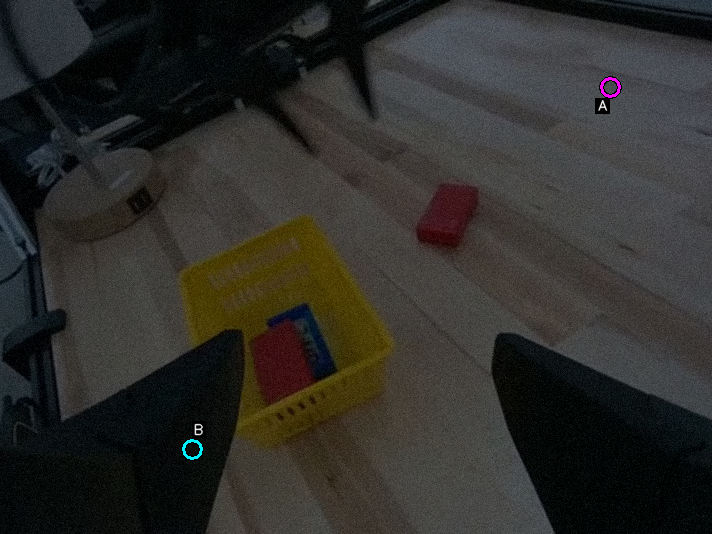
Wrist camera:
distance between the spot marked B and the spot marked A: 57.3 cm
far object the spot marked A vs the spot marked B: the spot marked A
